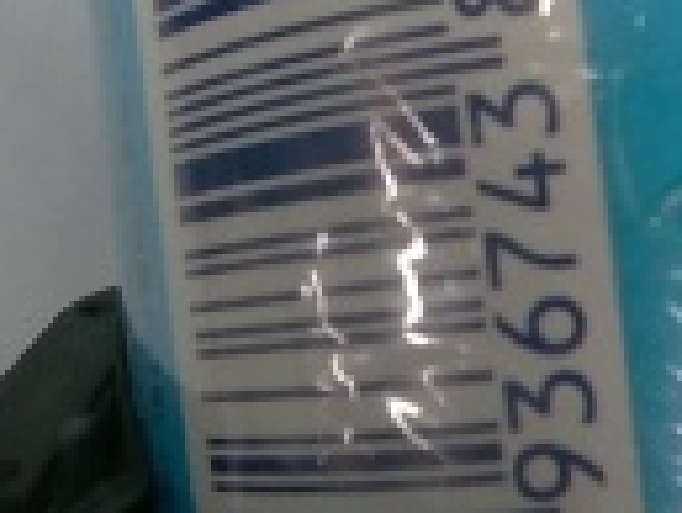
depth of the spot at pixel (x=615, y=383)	5.9 cm
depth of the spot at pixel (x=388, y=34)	6.3 cm
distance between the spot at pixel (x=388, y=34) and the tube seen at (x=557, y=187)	1.2 cm
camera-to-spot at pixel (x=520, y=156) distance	6.1 cm
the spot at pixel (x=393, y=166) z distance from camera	6.3 cm
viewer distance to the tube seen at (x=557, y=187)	6.0 cm
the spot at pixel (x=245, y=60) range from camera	6.7 cm
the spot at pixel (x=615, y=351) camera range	5.9 cm
